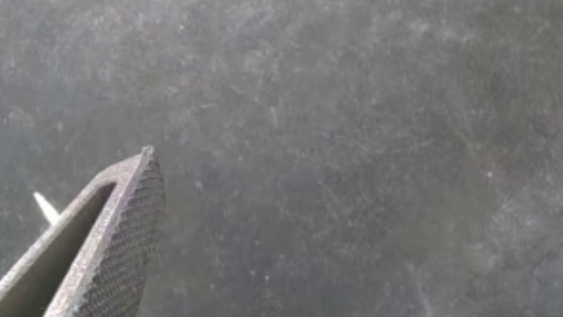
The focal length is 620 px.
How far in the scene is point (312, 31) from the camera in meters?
0.27

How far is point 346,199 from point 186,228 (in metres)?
0.07

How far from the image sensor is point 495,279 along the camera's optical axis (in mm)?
225

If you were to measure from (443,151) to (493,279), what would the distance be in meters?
0.05

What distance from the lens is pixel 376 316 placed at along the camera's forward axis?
23.0 centimetres

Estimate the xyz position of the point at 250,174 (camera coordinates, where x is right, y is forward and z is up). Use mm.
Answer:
(-12, 258, -7)

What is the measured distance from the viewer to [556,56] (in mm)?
250

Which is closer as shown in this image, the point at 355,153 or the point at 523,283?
the point at 523,283

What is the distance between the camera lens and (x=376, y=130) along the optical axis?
0.25m

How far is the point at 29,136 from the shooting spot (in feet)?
0.93

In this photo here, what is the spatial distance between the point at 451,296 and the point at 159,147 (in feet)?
0.44

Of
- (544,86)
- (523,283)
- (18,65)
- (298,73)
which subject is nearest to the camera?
(523,283)

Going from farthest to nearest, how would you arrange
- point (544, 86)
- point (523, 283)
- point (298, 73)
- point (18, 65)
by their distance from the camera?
point (18, 65) > point (298, 73) > point (544, 86) > point (523, 283)

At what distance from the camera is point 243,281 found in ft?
0.80

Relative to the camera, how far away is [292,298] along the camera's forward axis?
0.780ft

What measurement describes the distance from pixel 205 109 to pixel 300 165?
0.05m

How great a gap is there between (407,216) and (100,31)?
16.2cm

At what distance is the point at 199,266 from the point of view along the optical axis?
0.25 metres

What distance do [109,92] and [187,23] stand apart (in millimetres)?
46

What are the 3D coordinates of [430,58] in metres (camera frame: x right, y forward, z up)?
(0.063, 0.260, 0.042)

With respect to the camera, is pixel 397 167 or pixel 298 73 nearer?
pixel 397 167

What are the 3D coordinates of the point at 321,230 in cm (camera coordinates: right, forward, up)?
(1.6, 24.5, -2.9)
